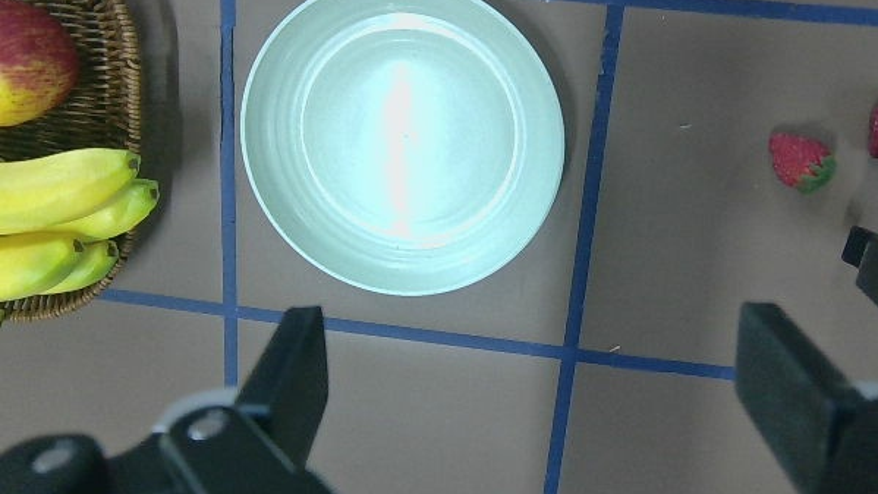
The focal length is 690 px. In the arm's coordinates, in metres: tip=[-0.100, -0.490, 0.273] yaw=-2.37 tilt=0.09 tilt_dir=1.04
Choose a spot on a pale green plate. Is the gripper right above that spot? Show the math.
Pale green plate: at (402, 122)
Where the gripper would land: (545, 120)
Offset right in the picture ≈ -0.089 m
Offset up in the picture ≈ -0.003 m
Picture right, in the arm's axes = (cos(yaw), sin(yaw)) = (cos(-2.37), sin(-2.37)) = (-0.717, -0.697)
Picture up, in the arm's axes = (-sin(yaw), cos(yaw)) = (0.697, -0.717)
Move = offset right × picture right + offset up × picture up = -0.089 × (-0.717, -0.697) + (-0.003) × (0.697, -0.717) = (0.062, 0.064) m
New position = tip + move = (-0.100, -0.490) + (0.062, 0.064) = (-0.038, -0.426) m
Distance to move = √(0.062² + 0.064²) = 0.089 m
Lined up (within 0.02 m)? 0.089 ≥ 0.02, so no
